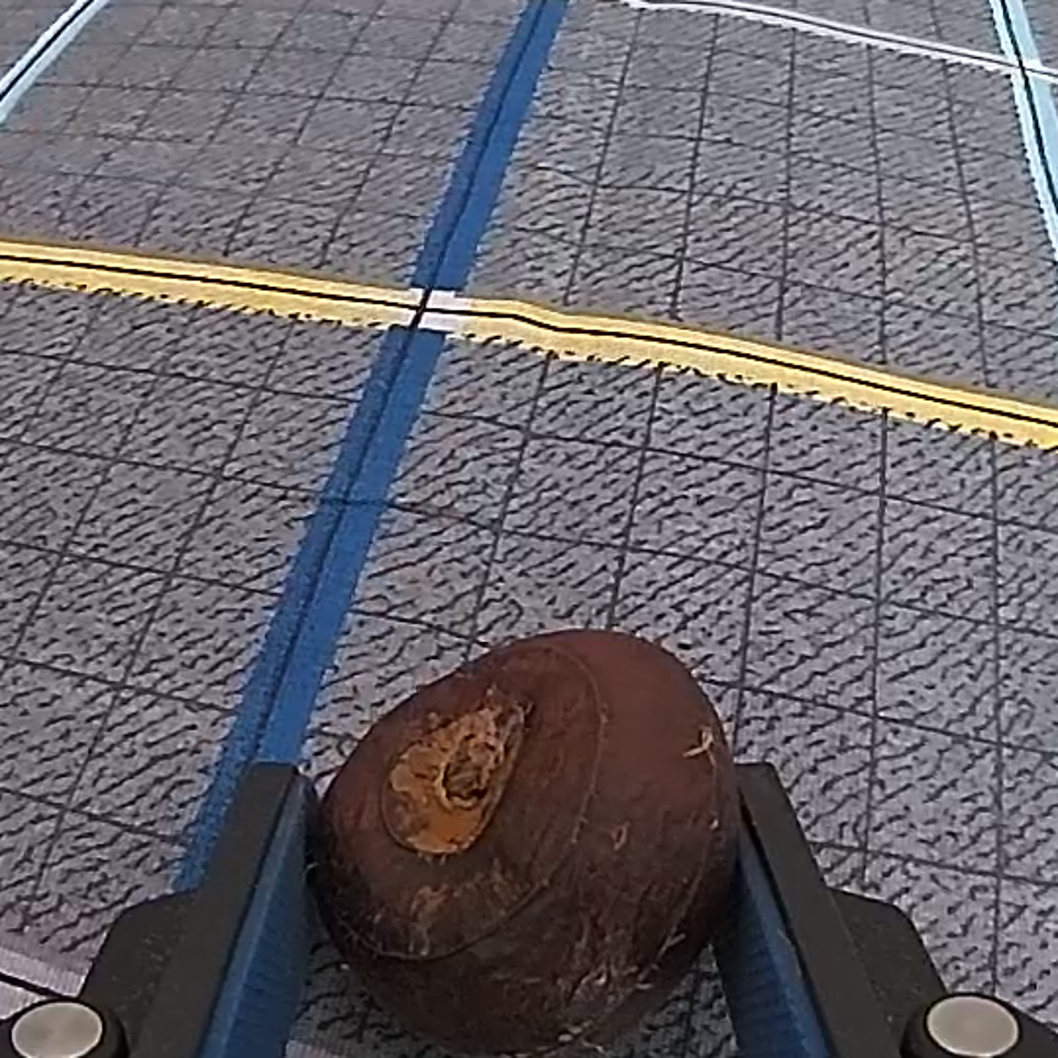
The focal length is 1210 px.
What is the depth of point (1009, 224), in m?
0.193
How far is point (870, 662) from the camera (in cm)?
13.9
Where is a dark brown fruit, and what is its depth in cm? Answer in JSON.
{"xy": [519, 866], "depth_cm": 9.7}
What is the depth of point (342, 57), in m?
0.226
